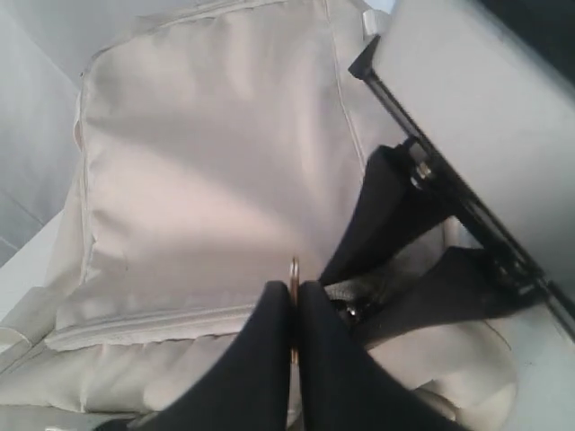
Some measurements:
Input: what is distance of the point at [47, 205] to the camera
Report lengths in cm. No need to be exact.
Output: approx. 68 cm
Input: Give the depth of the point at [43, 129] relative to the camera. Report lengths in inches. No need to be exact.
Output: approx. 25 in
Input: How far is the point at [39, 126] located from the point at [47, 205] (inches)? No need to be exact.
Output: approx. 5 in
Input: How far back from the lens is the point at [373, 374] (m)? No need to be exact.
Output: approx. 0.07 m
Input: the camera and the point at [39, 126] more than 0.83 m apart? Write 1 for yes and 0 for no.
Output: 0
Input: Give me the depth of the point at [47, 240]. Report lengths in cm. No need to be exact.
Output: approx. 58 cm
